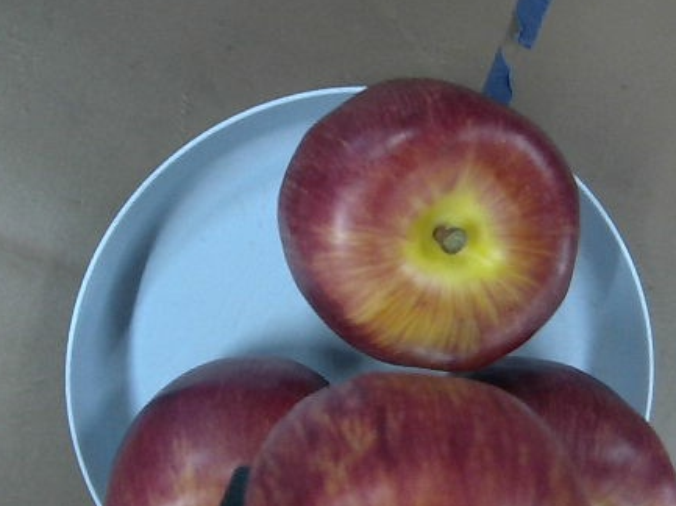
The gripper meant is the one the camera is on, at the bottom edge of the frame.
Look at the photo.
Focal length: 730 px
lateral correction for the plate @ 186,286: Left
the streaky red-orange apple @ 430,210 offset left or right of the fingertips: 1.0 cm right
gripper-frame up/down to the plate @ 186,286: 3.6 cm up
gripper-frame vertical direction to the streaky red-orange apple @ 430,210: Up
